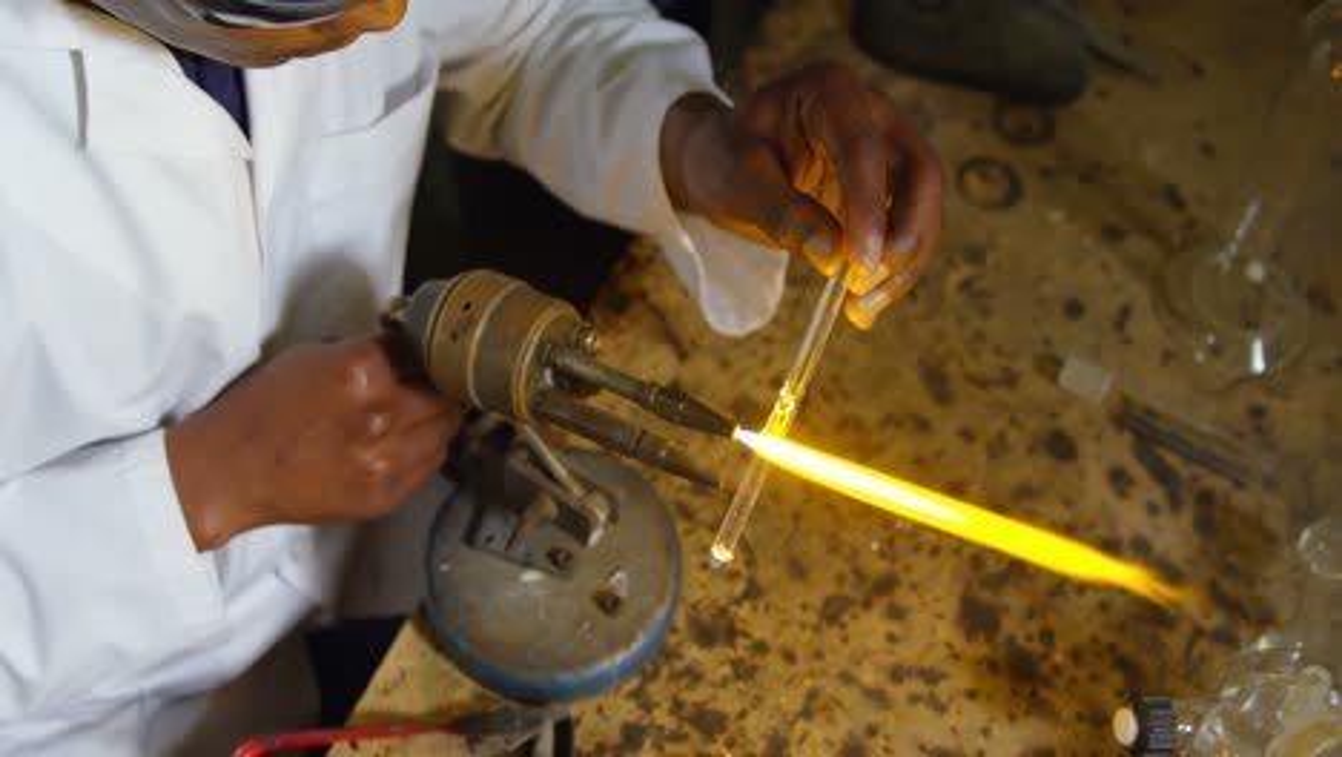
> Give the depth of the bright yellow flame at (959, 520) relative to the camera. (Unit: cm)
I'd estimate 89.8 cm.
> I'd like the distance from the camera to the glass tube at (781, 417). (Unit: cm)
Roughly 92.1 cm from the viewpoint.
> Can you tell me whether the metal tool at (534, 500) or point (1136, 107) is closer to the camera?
The closer one is the metal tool at (534, 500).
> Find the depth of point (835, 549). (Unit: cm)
Maybe 99.5 cm.
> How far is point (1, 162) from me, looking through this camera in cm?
Around 81.3 cm.
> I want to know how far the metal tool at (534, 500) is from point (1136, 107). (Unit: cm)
Roughly 50.6 cm in a straight line.
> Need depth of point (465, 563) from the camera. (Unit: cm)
It's 95.5 cm away.
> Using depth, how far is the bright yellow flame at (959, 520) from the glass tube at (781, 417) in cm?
Straight line: 9.7 cm.
